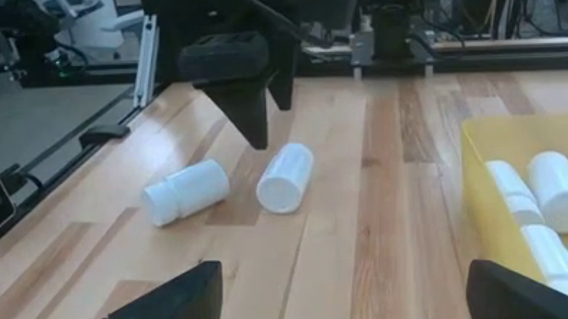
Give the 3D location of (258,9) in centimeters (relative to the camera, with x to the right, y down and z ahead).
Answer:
(-1.7, -10.2, 32.8)

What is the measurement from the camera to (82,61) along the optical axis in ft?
2.930

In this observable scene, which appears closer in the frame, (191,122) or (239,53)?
(239,53)

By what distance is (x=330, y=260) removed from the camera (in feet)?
1.153

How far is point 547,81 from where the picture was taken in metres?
0.642

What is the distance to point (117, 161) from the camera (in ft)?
1.767

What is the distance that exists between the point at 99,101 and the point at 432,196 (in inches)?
26.77

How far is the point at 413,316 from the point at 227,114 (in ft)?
0.648

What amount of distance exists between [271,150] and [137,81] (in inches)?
11.75

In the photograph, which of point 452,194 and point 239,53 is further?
point 452,194

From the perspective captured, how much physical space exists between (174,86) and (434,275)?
555mm

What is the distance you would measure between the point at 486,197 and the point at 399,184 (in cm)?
12.0

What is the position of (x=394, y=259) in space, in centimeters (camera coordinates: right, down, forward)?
(8.4, 7.5, 34.4)

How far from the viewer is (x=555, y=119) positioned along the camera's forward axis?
0.383m

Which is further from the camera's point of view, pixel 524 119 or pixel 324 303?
pixel 524 119

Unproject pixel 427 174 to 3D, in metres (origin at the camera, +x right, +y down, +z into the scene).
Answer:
(0.140, 0.015, 0.450)

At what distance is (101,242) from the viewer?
40.1cm

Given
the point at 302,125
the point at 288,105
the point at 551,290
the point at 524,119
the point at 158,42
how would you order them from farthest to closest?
the point at 158,42
the point at 302,125
the point at 288,105
the point at 524,119
the point at 551,290

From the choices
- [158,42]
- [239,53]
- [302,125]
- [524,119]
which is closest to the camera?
[239,53]

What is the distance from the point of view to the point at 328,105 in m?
0.637

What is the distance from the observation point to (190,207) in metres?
0.411

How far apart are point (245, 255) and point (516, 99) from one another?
431mm

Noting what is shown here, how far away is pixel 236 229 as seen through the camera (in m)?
0.400
